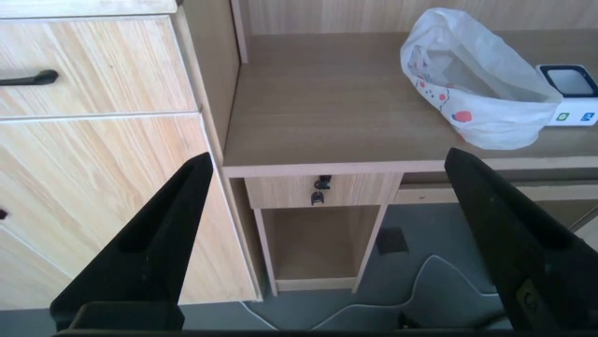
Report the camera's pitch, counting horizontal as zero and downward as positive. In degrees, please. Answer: 50 deg
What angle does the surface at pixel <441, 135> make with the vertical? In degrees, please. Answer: 90 deg
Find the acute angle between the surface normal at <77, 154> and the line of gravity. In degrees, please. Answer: 86 deg
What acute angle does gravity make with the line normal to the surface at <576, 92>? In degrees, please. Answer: 5 deg
